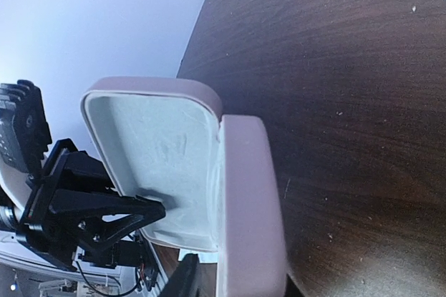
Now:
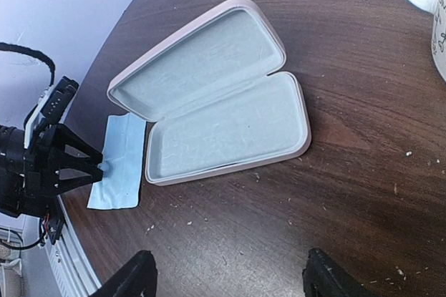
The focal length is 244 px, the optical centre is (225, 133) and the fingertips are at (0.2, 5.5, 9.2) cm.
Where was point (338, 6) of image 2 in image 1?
[386, 28]
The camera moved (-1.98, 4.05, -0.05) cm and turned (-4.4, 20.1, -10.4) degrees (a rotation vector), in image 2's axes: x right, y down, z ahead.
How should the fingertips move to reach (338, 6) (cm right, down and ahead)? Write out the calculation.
In image 1: (386, 28)
Lens distortion: too large to triangulate
Depth ≈ 19.4 cm
Right of the camera ≈ 10.8 cm
Down from the camera ≈ -12.2 cm
From the fingertips = (right, down, depth) − fingertips = (10.8, -12.2, 19.4) − (0.2, 5.5, 9.2) = (10.6, -17.7, 10.2) cm
Between the fingers? no
